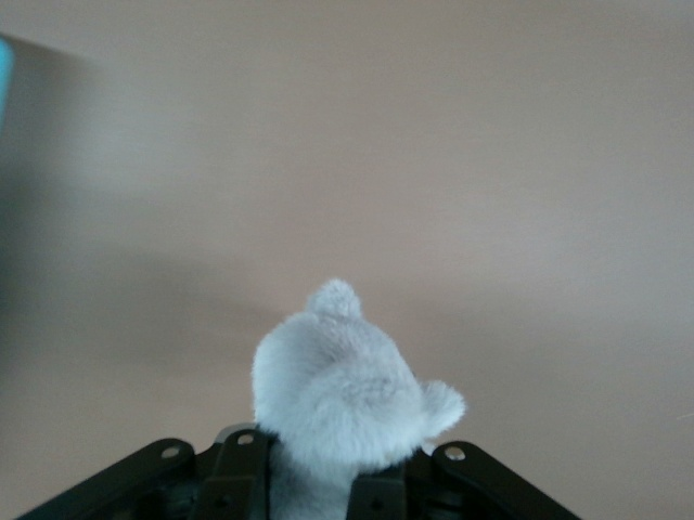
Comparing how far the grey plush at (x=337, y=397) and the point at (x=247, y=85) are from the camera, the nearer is the grey plush at (x=337, y=397).
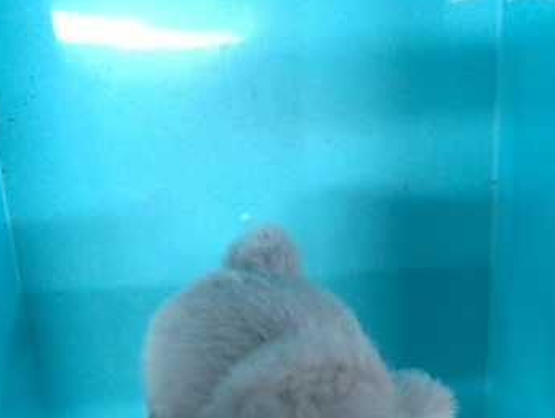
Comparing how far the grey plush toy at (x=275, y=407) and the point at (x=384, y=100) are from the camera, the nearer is the grey plush toy at (x=275, y=407).
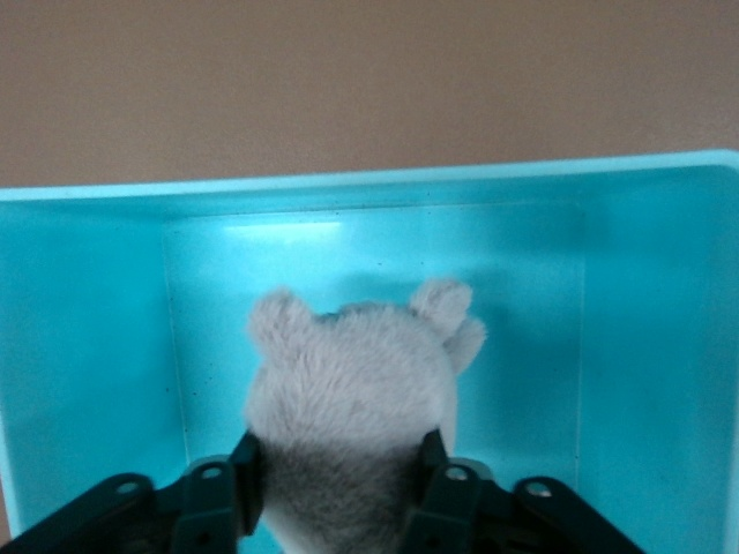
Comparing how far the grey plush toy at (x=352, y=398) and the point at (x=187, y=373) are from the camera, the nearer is the grey plush toy at (x=352, y=398).
